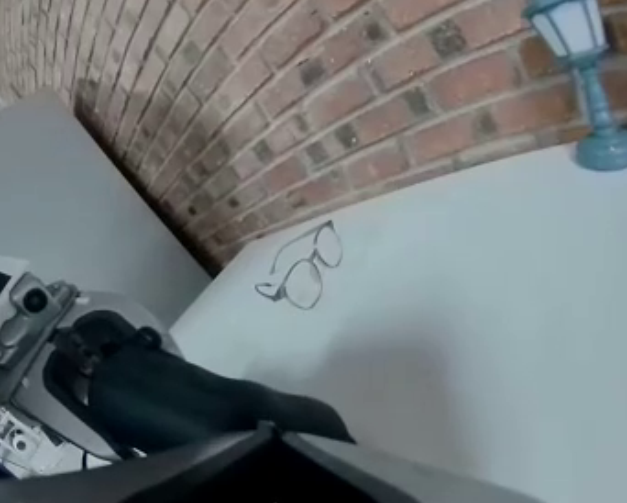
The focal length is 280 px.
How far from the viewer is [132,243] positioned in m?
0.69

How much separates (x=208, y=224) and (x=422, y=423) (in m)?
0.78

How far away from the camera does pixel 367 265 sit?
32.9 cm

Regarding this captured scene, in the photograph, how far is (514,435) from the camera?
0.357ft

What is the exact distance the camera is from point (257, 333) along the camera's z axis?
0.34m

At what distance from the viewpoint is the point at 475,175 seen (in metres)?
0.36

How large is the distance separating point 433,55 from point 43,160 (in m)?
0.89

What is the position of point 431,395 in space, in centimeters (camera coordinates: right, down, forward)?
(7.7, 8.8, 15.6)

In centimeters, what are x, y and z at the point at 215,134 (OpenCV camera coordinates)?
(-20.4, -25.5, 56.3)

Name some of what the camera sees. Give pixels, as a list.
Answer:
- case [195,404]

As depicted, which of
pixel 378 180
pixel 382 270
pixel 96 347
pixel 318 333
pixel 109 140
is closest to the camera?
pixel 96 347

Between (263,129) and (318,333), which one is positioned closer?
(318,333)

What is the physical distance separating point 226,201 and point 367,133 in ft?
1.33

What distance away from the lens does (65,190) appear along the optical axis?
0.58 m

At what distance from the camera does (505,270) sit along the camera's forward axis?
0.20 m

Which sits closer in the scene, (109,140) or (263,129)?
(263,129)

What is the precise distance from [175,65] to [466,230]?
595mm

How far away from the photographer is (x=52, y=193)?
1.809ft
